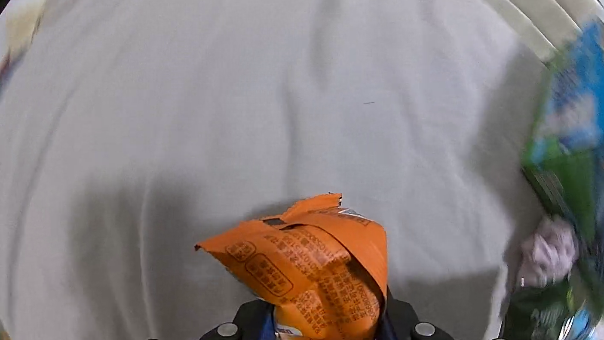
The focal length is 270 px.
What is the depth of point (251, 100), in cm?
15.9
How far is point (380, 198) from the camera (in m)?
0.160
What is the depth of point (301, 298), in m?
0.083
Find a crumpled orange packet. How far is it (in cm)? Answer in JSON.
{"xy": [317, 287], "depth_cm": 8.4}
